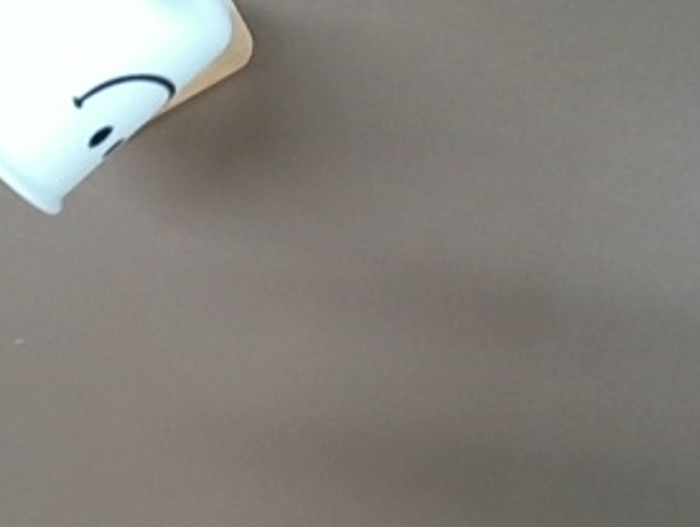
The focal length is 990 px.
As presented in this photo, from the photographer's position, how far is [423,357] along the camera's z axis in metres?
0.601

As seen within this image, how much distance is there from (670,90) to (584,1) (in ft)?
0.239

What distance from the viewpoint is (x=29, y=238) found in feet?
1.874

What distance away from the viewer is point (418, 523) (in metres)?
0.610

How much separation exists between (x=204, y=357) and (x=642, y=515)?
0.956 feet

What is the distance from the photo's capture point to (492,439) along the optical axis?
0.610 meters

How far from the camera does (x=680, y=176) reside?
0.607 m

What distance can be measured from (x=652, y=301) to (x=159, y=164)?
0.307 metres

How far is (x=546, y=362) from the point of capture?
60.9cm

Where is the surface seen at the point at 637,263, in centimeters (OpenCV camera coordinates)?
(17.1, 0.1, 60.9)

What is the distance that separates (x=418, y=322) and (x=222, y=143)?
157mm

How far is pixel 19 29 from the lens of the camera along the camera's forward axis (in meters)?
0.282

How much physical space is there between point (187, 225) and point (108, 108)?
282mm

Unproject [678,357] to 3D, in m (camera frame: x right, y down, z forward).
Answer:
(0.199, 0.059, 0.617)

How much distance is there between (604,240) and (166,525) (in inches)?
12.48

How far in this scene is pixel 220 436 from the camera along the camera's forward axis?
0.593m

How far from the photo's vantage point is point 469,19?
23.10 inches

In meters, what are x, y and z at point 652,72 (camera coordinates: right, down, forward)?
(0.174, -0.109, 0.600)
